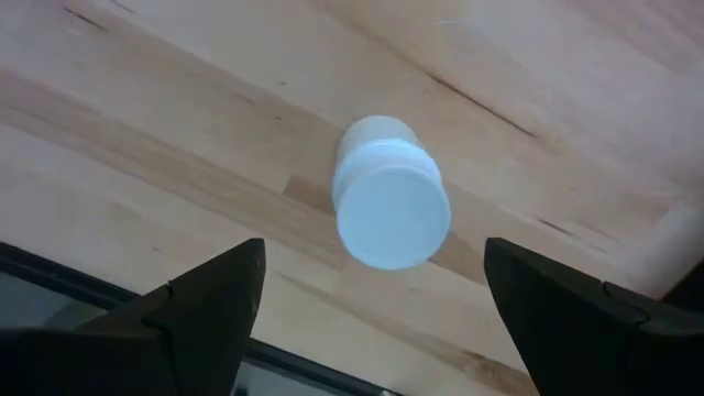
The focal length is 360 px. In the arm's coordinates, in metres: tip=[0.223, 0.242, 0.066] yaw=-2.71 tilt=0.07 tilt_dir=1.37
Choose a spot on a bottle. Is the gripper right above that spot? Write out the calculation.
Bottle: at (387, 198)
Where the gripper would land: (384, 251)
Gap right in the picture: about 0.001 m
Gap up in the picture: about 0.018 m
Picture right, in the arm's axes = (cos(yaw), sin(yaw)) = (cos(-2.71), sin(-2.71)) = (-0.908, -0.418)
Picture up, in the arm's axes = (-sin(yaw), cos(yaw)) = (0.418, -0.908)
Move = gap right * picture right + gap up * picture up = 0.001 * (-0.908, -0.418) + 0.018 * (0.418, -0.908) = (0.007, -0.017) m
New position = tip + move = (0.223, 0.242) + (0.007, -0.017) = (0.230, 0.225) m
Length of the move = sqrt(0.007^2 + (-0.017)^2) = 0.018 m
Lined up (within 0.02 m)? 0.018 < 0.02, so yes
